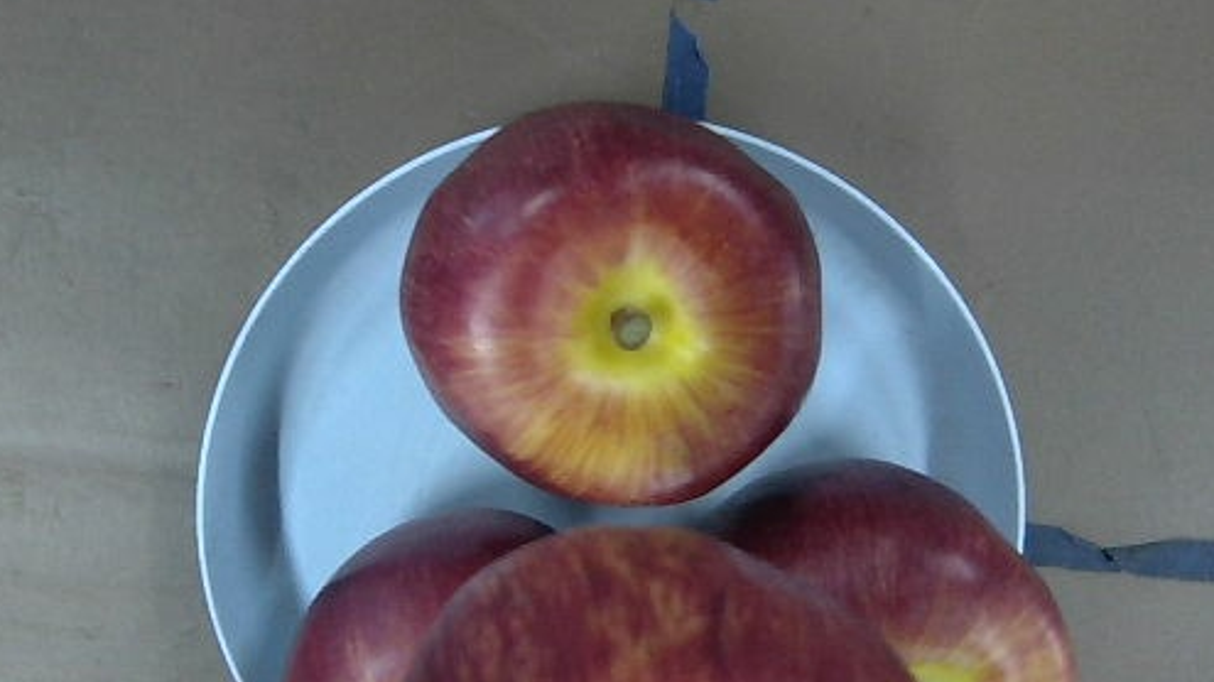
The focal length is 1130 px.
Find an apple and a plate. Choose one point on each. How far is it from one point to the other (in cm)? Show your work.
Apple: pixel (611, 275), depth ≈ 19.0 cm
Plate: pixel (327, 447), depth ≈ 26.7 cm
Gap across the image ≈ 7.3 cm
Depth gap = 26.7 - 19.0 = 7.7 cm
Distance = √(gap across the image² + depth gap²) = √(7.3² + 7.7²) = 10.6 cm
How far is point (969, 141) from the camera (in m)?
0.256
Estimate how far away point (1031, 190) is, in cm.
25.7
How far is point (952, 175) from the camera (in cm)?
25.7
